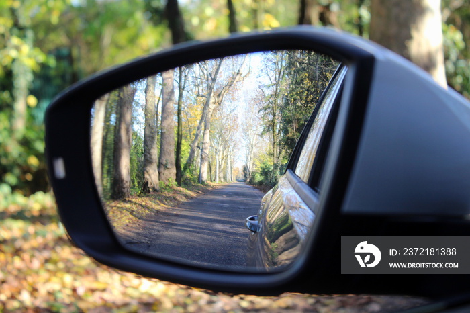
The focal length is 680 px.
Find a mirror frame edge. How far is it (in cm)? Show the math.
Location: (78, 156)
Edge pixels: (67, 231), (344, 35)
Size in the image = sqrt((344 - 67)^2 + (231 - 35)^2) = 339 px
Actual size ≈ 22.8 cm
Depth = focal length * actual size / size in the image = 680 * 22.8 / 339 = 45.7 cm
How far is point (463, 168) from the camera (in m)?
0.380
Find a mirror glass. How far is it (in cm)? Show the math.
Location: (205, 155)
Edge pixels: (117, 234), (322, 54)
Size in the image = sqrt((322 - 117)^2 + (234 - 54)^2) = 273 px
Actual size ≈ 17.8 cm
Depth = focal length * actual size / size in the image = 680 * 17.8 / 273 = 44.3 cm
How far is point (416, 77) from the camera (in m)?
0.368
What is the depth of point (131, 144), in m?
0.449
